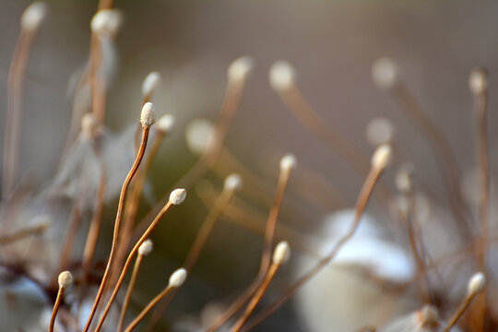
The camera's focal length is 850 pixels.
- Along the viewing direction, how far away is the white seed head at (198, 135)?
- The camera sees the white seed head at (198, 135) at a depth of 132mm.
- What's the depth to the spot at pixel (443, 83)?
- The depth at the spot at pixel (443, 83) is 220mm.
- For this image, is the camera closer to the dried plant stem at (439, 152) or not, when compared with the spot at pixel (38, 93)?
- Nope.
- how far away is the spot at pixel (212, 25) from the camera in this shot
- The range from the camera to the spot at pixel (212, 25) is 216mm.
